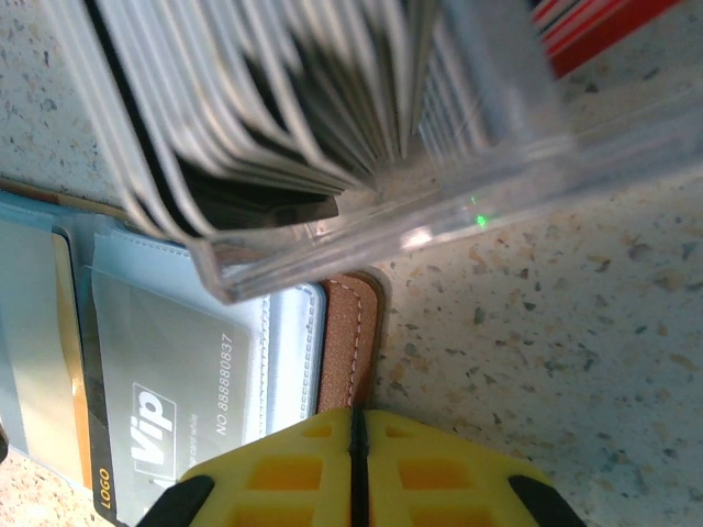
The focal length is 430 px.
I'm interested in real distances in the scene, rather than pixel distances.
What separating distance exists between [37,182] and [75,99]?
34 millimetres

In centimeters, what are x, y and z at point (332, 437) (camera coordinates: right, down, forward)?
(-0.4, 2.9, 7.4)

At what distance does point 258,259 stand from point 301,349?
0.071 feet

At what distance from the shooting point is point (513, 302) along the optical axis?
7.5 centimetres

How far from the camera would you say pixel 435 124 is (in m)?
0.067

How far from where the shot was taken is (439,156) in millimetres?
70

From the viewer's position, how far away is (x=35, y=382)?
0.433 feet

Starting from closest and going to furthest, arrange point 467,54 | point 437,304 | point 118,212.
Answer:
point 467,54 → point 437,304 → point 118,212

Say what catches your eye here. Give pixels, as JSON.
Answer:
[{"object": "clear tray box", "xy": [330, 236]}]

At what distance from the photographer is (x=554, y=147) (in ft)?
0.208

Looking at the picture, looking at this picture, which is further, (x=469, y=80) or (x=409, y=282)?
(x=409, y=282)

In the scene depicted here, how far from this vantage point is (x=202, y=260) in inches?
3.88

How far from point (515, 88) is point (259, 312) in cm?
6.5

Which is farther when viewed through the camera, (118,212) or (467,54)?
(118,212)

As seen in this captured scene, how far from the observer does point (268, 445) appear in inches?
2.83

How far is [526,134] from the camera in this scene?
0.063 meters

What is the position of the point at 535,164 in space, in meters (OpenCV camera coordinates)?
(0.028, -0.016, 0.065)

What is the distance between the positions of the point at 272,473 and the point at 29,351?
10.5 cm
